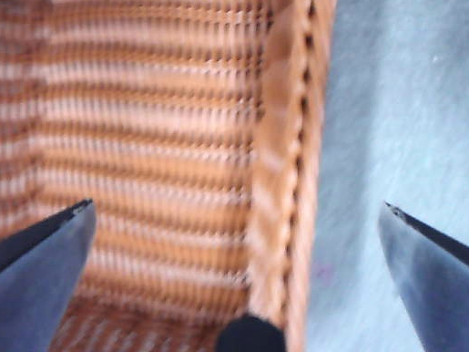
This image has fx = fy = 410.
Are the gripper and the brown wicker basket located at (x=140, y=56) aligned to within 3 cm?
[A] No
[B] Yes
A

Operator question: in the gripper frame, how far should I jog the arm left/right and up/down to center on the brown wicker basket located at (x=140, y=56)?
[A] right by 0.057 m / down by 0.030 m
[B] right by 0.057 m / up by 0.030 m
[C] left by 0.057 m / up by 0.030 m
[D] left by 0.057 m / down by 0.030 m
C

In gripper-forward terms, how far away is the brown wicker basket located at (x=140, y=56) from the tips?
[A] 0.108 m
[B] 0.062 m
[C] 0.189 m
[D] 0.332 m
A

